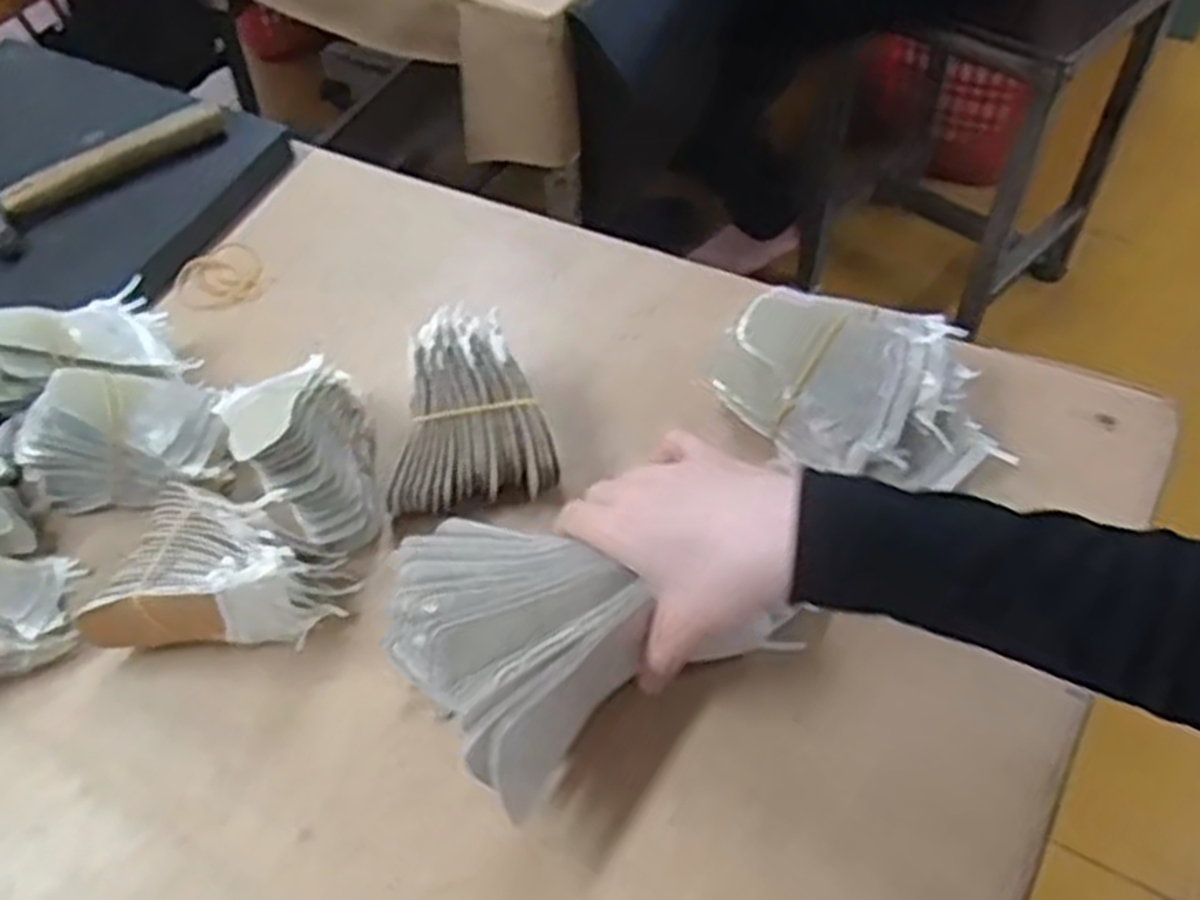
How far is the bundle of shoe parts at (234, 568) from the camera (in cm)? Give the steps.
Edge pixels: (83, 604), (358, 593)
Actual size: about 14.1 cm
Size in the image = sqrt((358 - 83)^2 + (604 - 593)^2) = 275 px
Focal length: about 1070 px
Distance from the camera = focal length * actual size / size in the image = 1070 * 14.1 / 275 = 54.9 cm
